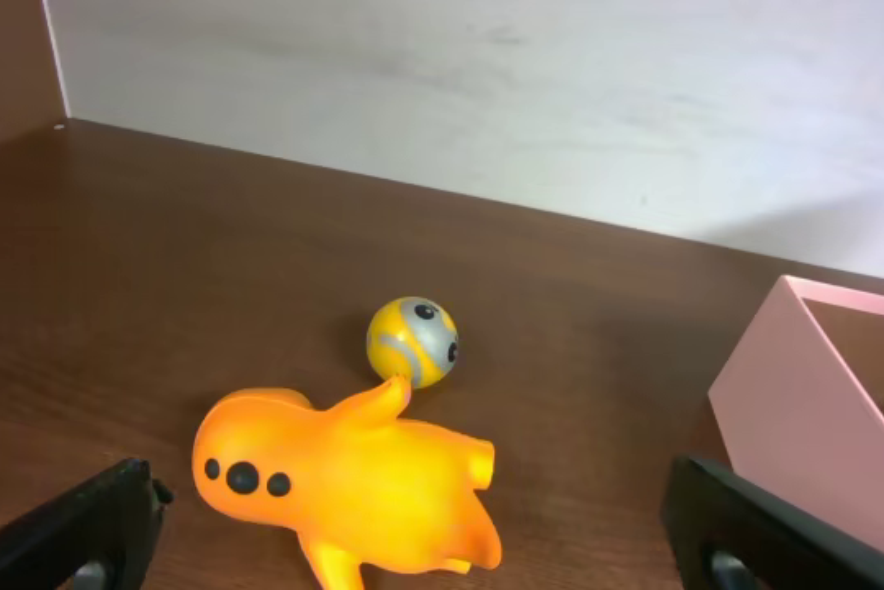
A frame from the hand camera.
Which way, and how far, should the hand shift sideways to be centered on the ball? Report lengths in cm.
0.3 centimetres left

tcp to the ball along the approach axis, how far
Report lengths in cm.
~19.5 centimetres

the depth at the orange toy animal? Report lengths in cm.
~21.4 centimetres

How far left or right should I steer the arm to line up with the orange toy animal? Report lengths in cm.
2.8 centimetres left

